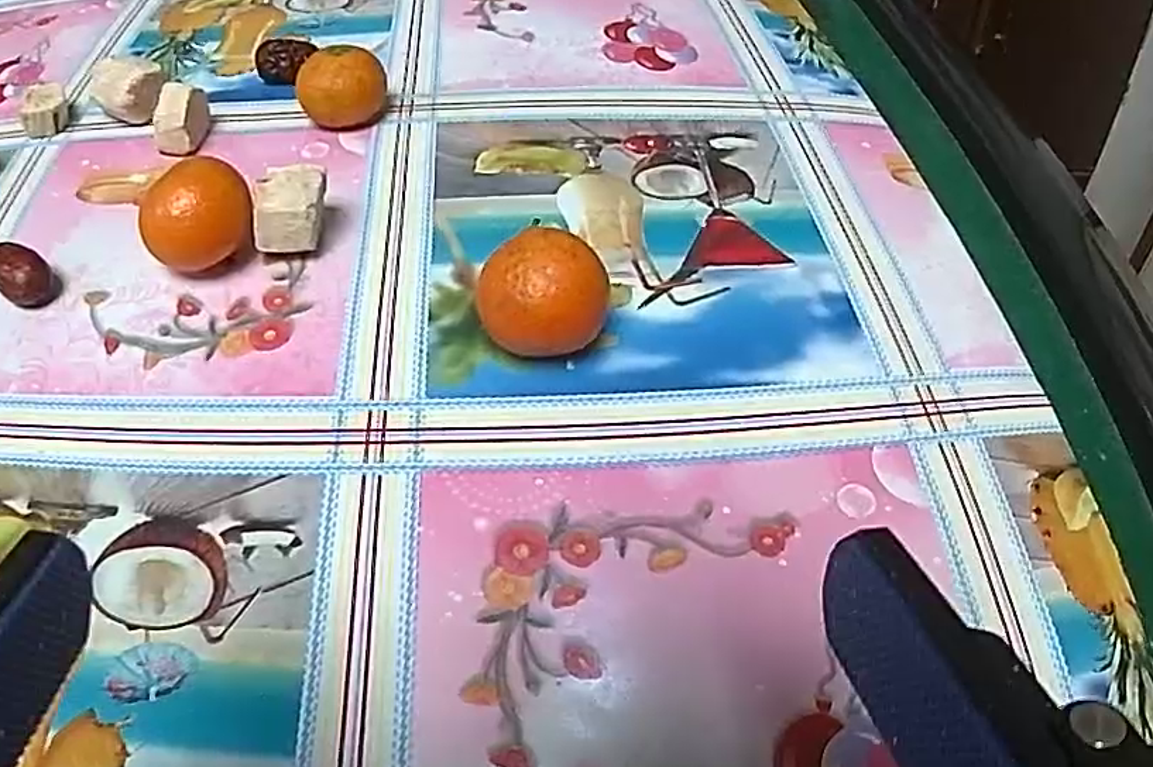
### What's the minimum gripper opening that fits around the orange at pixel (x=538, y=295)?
0.032 metres.

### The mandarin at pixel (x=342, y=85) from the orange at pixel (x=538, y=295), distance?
0.122 metres.

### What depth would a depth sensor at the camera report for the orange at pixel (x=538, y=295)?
0.205 metres.

